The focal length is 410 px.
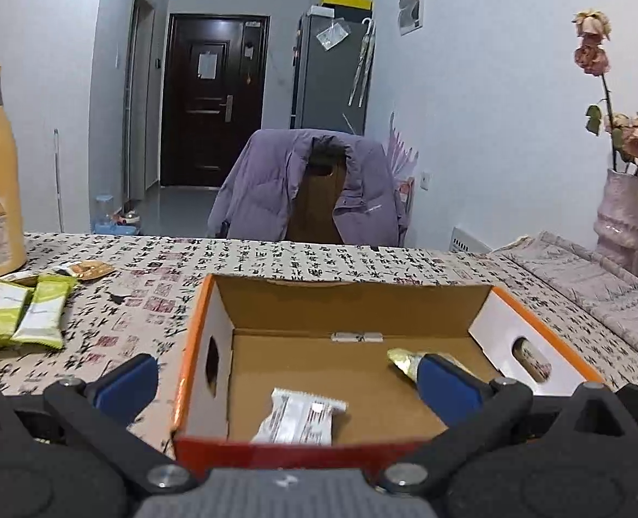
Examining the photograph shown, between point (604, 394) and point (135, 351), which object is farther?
point (135, 351)

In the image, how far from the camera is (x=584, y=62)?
0.57m

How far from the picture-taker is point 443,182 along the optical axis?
180.9 centimetres

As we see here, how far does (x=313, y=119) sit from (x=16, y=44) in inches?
90.16

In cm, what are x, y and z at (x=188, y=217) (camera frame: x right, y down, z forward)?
(-112.2, -36.3, 340.0)

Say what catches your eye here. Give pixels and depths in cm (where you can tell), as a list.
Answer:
- purple jacket (264, 186): 120.5 cm
- white snack packet (300, 417): 28.7 cm
- orange-edged cardboard box (205, 325)

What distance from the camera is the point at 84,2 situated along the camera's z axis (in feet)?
6.35

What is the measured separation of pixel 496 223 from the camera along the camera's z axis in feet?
4.58

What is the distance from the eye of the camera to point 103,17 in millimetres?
2123

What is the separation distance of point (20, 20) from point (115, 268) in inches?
106.14

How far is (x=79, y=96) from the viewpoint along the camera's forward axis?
216.1cm

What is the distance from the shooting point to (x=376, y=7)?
267.1 centimetres

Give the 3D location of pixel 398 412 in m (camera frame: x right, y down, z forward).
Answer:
(0.071, 0.133, 0.333)

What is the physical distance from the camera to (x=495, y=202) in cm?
140.1

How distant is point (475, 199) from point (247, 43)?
3679 millimetres

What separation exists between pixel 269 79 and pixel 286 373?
4.52 m

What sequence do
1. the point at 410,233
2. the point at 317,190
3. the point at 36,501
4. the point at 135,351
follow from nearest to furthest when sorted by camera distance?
1. the point at 36,501
2. the point at 135,351
3. the point at 317,190
4. the point at 410,233

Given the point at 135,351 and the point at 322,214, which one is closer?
the point at 135,351
